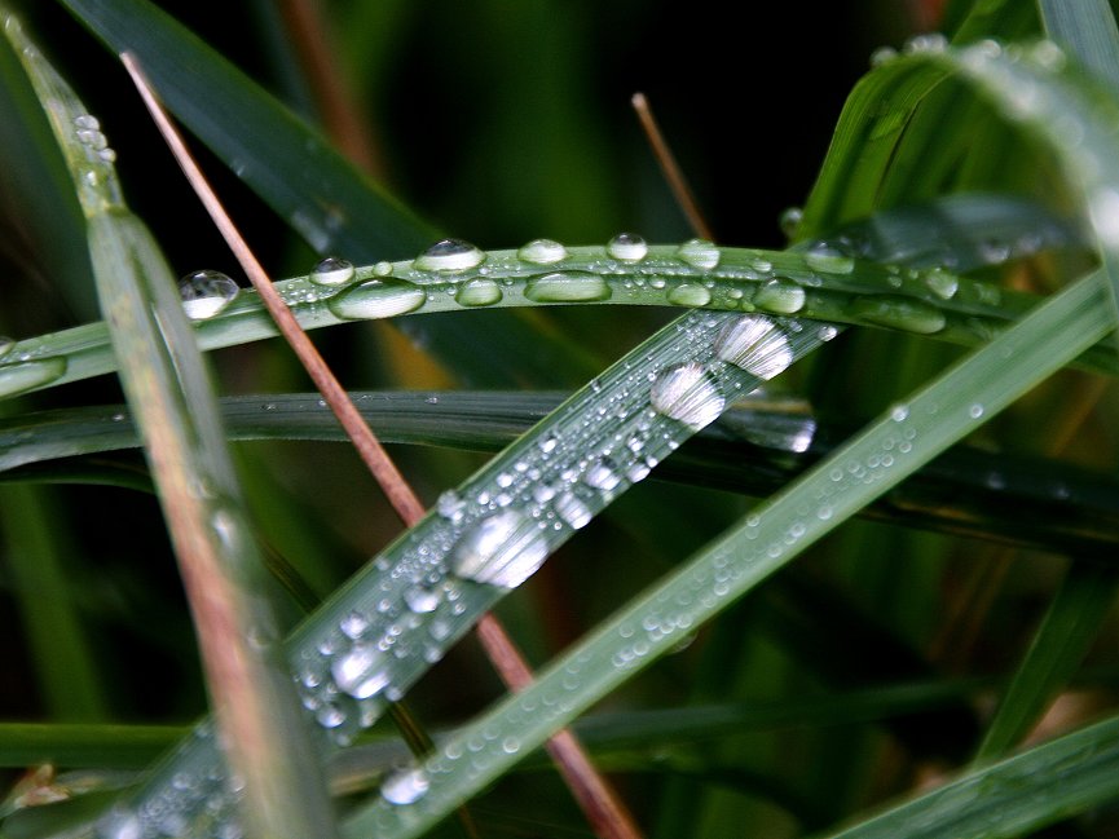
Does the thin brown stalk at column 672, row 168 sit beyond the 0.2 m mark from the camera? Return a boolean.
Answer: False
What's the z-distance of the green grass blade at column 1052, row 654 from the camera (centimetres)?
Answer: 7.9 cm
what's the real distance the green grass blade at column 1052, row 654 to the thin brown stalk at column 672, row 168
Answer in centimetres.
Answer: 3.5 cm
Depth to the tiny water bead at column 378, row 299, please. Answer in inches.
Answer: 2.8 in
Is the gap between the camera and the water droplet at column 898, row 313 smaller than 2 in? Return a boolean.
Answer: False
